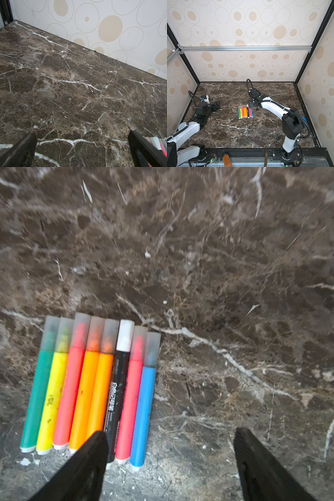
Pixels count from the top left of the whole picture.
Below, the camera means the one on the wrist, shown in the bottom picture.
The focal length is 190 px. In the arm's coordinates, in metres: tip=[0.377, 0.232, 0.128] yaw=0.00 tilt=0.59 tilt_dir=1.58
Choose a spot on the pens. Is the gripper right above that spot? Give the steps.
Pens: at (89, 386)
Spot straight below the gripper: (172, 395)
Gap right in the picture ≈ -0.088 m
Gap up in the picture ≈ 0.010 m
Picture right, in the arm's axes = (cos(yaw), sin(yaw)) = (cos(0.00), sin(0.00)) = (1.000, 0.000)
Picture up, in the arm's axes = (-sin(yaw), cos(yaw)) = (0.000, 1.000)
Move = gap right × picture right + gap up × picture up = -0.088 × (1.000, 0.000) + 0.010 × (0.000, 1.000) = (-0.088, 0.010) m
New position = tip + move = (0.377, 0.232) + (-0.088, 0.010) = (0.289, 0.242) m
Distance to move = √((-0.088)² + 0.010²) = 0.089 m
Lined up (within 0.02 m)? 0.089 ≥ 0.02, so no
